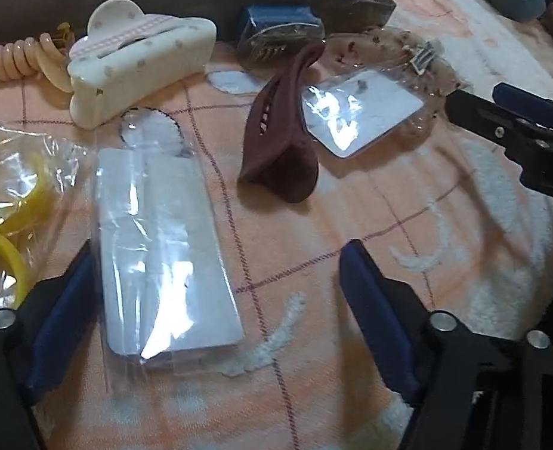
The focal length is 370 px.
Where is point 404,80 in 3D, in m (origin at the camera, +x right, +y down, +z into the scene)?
(0.074, -0.077, 0.186)

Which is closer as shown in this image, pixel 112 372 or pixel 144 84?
pixel 112 372

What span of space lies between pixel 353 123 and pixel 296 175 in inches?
1.98

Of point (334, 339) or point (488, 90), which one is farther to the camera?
point (488, 90)

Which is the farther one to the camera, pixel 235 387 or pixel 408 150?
pixel 408 150

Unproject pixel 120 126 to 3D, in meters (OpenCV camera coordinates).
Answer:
(-0.063, -0.039, 0.135)

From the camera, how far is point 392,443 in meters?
0.11

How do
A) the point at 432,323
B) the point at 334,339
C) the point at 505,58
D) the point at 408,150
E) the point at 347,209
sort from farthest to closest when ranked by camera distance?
1. the point at 505,58
2. the point at 408,150
3. the point at 347,209
4. the point at 334,339
5. the point at 432,323

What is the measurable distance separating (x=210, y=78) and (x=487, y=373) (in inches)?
6.61

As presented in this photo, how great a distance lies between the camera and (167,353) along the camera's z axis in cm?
9.1

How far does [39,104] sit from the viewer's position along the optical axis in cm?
12.3

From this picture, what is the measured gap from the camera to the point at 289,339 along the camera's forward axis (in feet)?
0.39

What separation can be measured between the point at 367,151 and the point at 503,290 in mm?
106

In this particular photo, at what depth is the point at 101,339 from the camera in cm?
9.8

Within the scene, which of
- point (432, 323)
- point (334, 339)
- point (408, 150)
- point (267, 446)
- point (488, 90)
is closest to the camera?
point (432, 323)

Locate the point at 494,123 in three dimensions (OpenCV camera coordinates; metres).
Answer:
(0.110, -0.043, 0.155)

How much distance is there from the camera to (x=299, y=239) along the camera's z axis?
0.14 metres

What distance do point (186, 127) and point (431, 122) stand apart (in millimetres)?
137

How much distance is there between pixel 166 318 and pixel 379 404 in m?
0.08

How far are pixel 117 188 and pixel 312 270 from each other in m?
0.07

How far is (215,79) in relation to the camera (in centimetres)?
17.1

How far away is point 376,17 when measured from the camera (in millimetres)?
219

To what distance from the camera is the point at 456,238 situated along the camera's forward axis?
6.58 inches
